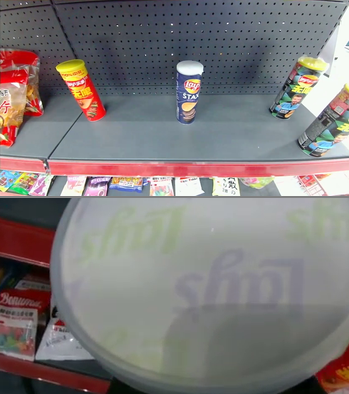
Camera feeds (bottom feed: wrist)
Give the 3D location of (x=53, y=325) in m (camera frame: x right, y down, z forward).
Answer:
(-0.284, 0.071, 0.648)

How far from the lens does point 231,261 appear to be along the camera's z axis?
0.206ft

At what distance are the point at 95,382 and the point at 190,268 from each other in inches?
24.82

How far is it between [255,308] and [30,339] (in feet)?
2.254

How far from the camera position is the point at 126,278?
0.064m

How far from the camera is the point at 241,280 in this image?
0.061m

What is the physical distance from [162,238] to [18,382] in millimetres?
1119

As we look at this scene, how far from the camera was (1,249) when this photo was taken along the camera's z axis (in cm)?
30.7

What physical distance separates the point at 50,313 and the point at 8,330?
0.099m

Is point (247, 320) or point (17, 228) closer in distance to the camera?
point (247, 320)

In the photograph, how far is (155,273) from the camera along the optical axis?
0.210 ft

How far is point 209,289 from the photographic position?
6.1 cm

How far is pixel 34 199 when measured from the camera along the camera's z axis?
0.319 meters

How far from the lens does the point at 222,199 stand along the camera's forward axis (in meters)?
0.069

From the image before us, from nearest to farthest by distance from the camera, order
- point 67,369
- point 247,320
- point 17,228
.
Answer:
point 247,320, point 17,228, point 67,369

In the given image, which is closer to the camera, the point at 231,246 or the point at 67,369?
the point at 231,246

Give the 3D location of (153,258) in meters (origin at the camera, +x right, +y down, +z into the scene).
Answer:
(-0.005, -0.009, 0.065)

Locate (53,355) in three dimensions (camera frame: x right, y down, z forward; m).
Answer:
(-0.279, 0.137, 0.630)

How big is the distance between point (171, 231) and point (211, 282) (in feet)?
0.055

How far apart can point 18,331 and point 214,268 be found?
27.37 inches

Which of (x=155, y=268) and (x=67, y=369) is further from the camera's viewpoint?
(x=67, y=369)

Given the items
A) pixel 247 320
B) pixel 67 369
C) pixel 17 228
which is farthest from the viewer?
pixel 67 369

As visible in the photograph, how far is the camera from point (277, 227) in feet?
0.212
